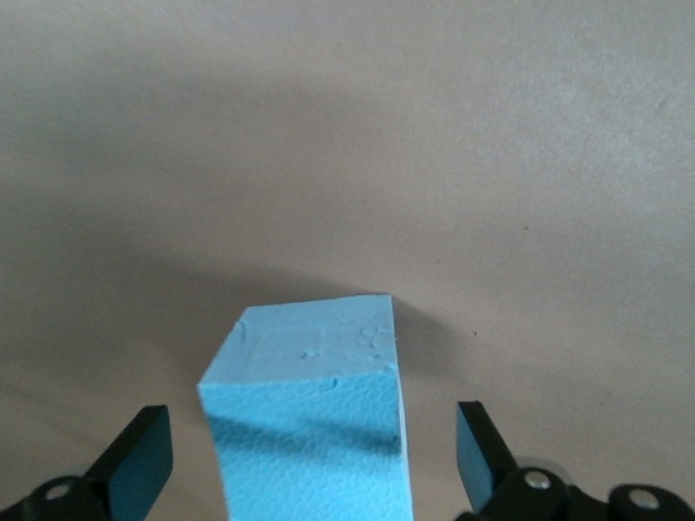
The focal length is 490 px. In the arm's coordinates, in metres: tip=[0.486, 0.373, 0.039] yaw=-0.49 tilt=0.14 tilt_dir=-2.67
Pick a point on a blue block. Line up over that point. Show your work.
Blue block: pixel (314, 435)
Going straight down, the gripper lands at: (315, 420)
Error right in the picture ≈ 0.002 m
Error up in the picture ≈ 0.008 m (as if seen from straight overhead; perspective puts the point's pixel below the landing spot)
Picture right, in the arm's axes = (cos(yaw), sin(yaw)) = (cos(-0.49), sin(-0.49)) = (0.882, -0.471)
Picture up, in the arm's axes = (-sin(yaw), cos(yaw)) = (0.471, 0.882)
Move = error right · picture right + error up · picture up = 0.002 · (0.882, -0.471) + 0.008 · (0.471, 0.882) = (0.006, 0.006) m
Target = tip + move = (0.486, 0.373) + (0.006, 0.006) = (0.492, 0.379) m
Distance to move = √(0.006² + 0.006²) = 0.008 m
Lined up already (within 0.02 m)? 0.008 < 0.02, so yes
